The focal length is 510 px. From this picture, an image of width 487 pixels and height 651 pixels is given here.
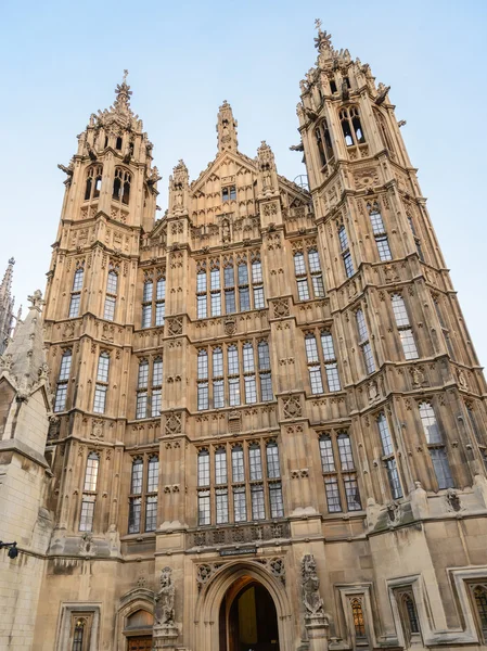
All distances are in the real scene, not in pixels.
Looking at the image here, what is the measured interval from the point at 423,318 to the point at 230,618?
47.7ft

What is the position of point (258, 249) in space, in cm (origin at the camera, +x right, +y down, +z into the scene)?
(81, -408, 2705)

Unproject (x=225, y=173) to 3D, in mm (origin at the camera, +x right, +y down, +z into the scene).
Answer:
(-1133, -9360, 31156)

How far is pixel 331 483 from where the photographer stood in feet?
67.1

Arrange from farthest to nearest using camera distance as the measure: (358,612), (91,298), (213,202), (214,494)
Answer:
1. (213,202)
2. (91,298)
3. (214,494)
4. (358,612)

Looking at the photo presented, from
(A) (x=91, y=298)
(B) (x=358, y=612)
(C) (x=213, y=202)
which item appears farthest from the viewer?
(C) (x=213, y=202)

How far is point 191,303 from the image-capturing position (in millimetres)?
26188

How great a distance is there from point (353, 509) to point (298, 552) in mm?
2771

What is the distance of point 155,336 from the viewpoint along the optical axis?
25.7 meters

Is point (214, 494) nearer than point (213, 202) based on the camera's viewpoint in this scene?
Yes

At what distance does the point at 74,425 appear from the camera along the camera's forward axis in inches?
856

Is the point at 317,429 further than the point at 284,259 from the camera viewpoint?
No

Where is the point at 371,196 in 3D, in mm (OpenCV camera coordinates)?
(6229, -6255, 24688)

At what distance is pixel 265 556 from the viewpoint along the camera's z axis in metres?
19.0

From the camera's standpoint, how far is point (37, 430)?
20.2 m

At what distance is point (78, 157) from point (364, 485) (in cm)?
2474

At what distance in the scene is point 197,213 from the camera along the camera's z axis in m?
29.9

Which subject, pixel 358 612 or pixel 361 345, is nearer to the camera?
pixel 358 612

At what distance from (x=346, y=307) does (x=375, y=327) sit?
2539mm

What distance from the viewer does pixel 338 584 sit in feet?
59.8

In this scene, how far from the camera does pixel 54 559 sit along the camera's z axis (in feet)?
63.6

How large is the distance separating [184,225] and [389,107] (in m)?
13.6

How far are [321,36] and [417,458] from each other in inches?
1155
